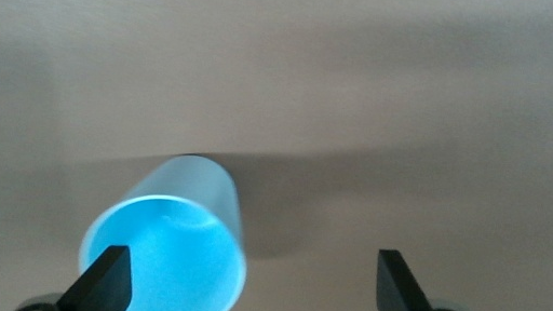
How far ahead of your fingertips is the paler blue cup seen at (177, 221), counting only the way the gripper faces?
(a) 3 centimetres (b) 11 centimetres (c) 6 centimetres (d) 1 centimetre
(b)
Am I to the right of the paler blue cup seen at (177, 221), meaning I should slide left?
(a) Yes (b) No
(a)
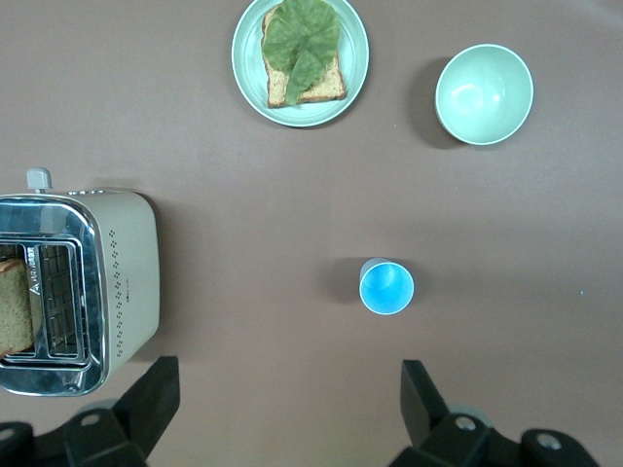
How far ahead of your fingertips is the toaster seen at (85, 242), counting only the way the gripper faces?
(a) 3 centimetres (b) 12 centimetres (c) 27 centimetres (d) 6 centimetres
(c)
Am I to the right of the toaster seen at (85, 242), meaning I should slide left?
(a) No (b) Yes
(b)
